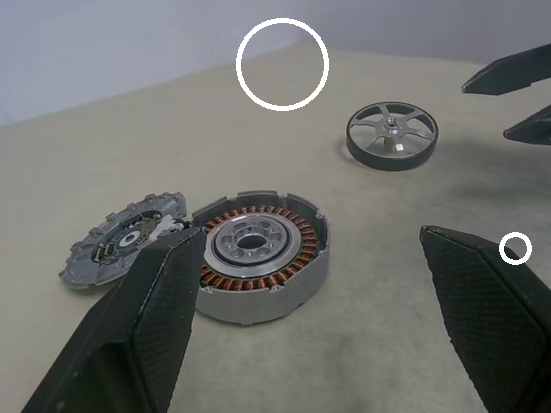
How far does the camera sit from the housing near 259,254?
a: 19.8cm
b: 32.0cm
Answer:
a
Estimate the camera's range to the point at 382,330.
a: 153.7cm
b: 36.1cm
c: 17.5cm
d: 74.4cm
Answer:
c
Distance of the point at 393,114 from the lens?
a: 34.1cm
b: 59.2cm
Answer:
a
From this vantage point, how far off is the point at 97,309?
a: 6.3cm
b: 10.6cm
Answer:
a
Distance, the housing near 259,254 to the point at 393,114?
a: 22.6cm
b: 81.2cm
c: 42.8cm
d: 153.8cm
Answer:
a
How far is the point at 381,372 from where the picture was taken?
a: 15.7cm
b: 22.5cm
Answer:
a
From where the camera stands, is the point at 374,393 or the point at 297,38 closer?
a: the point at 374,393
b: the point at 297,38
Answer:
a
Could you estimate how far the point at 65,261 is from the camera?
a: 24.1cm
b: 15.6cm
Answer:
a
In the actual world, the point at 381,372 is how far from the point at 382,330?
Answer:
2.3cm.
